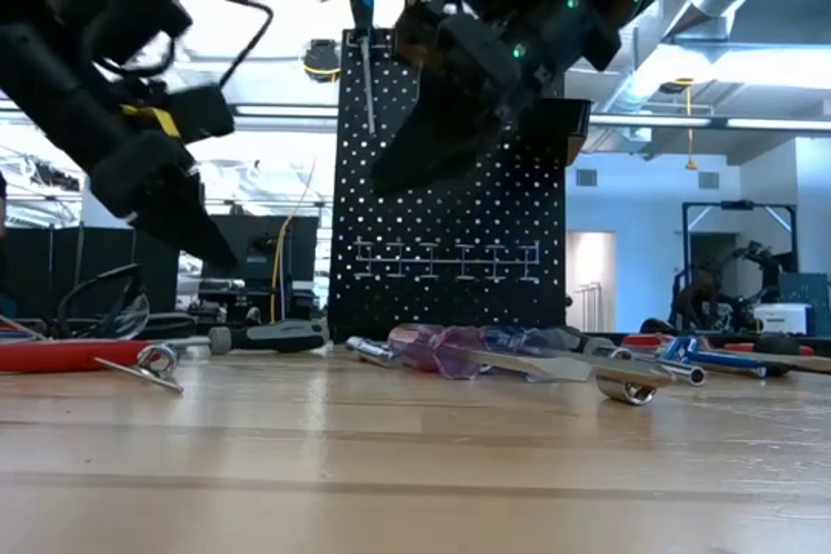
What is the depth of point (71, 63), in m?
0.34
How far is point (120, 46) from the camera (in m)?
0.34
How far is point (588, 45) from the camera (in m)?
0.38
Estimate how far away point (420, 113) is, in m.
0.33
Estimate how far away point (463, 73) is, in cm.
31.5
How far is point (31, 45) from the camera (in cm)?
32.4
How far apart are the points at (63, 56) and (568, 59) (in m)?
0.35
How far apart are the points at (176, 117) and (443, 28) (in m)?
0.21
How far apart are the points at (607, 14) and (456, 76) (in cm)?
16.6
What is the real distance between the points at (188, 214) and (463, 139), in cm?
20.4
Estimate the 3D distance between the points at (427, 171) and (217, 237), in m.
0.17
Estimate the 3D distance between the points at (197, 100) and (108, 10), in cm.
7.2
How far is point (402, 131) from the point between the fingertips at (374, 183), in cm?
4.6
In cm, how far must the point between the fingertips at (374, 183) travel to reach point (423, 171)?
4.9
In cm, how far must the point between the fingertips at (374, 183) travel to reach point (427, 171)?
5.1
